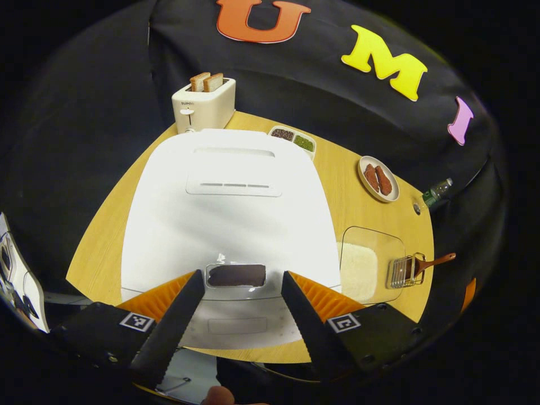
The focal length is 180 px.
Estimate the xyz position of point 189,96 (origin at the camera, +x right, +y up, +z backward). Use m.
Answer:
(-0.182, 0.295, -0.330)

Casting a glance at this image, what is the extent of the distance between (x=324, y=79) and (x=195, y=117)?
458mm

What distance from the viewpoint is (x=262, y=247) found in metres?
0.167

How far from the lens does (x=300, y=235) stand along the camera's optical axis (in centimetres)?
18.3

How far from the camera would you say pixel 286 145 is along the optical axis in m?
0.254

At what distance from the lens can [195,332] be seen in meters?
0.109

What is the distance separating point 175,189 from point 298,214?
139 mm

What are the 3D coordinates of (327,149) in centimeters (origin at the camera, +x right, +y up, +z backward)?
(19.8, 20.0, -56.3)

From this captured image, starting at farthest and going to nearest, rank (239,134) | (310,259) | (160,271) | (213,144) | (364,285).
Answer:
1. (364,285)
2. (239,134)
3. (213,144)
4. (310,259)
5. (160,271)

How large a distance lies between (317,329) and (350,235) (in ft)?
1.163

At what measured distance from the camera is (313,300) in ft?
0.340

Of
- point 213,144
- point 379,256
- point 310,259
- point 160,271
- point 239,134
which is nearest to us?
point 160,271

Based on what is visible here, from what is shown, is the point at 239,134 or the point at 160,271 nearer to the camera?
the point at 160,271

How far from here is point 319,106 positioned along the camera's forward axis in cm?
55.9

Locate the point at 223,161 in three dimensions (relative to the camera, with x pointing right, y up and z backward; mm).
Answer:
(-57, 58, -211)

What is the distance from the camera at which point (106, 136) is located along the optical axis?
0.427m

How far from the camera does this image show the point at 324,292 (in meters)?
0.113

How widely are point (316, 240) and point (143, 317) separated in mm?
172

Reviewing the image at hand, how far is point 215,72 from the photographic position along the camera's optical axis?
0.473 m

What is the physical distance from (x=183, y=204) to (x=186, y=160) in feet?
0.233

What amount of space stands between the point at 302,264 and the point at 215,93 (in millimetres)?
448

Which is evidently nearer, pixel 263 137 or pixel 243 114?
pixel 263 137

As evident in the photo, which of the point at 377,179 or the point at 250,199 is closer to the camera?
the point at 250,199
